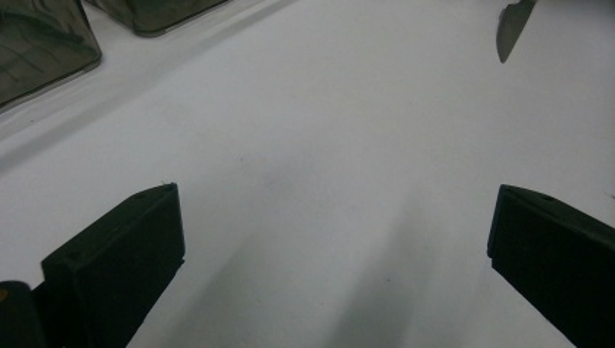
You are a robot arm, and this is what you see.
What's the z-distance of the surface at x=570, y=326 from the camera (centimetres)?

6.4

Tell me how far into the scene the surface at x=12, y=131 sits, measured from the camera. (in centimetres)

13.8

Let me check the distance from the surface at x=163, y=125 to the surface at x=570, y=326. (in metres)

0.161

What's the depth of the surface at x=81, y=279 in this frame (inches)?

2.1

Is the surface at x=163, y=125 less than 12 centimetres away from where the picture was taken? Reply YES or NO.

NO.

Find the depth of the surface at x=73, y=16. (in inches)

5.7

